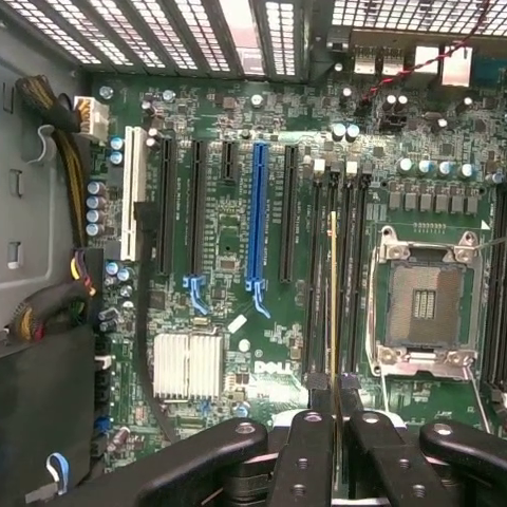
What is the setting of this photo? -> Inside an open computer case
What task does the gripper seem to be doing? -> Installing a memory module
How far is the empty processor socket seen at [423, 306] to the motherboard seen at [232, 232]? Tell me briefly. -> About 0.139 meters apart.
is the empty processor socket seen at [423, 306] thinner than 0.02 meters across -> no
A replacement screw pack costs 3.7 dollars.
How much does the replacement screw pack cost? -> 3.7 dollars
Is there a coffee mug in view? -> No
